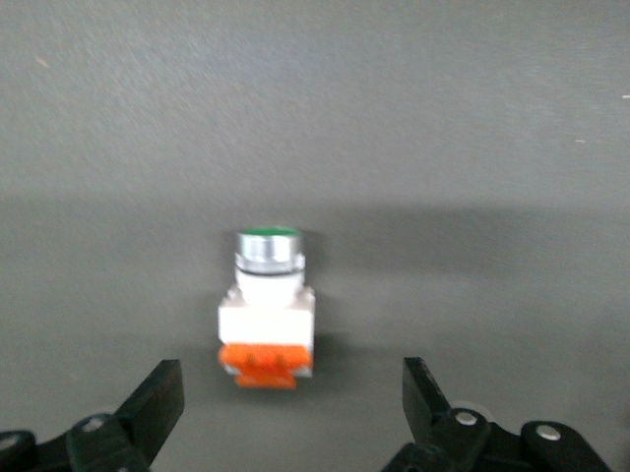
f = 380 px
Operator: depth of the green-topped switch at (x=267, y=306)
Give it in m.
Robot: about 0.153 m
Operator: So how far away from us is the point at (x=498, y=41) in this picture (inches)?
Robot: about 6.1 in
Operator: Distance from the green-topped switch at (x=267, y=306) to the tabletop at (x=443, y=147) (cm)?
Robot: about 10.1 cm
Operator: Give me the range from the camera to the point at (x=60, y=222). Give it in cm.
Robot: about 17.1 cm
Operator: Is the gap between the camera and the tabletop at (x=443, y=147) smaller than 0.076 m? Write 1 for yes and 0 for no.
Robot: 0
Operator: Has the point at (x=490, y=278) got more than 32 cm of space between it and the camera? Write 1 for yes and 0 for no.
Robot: 0
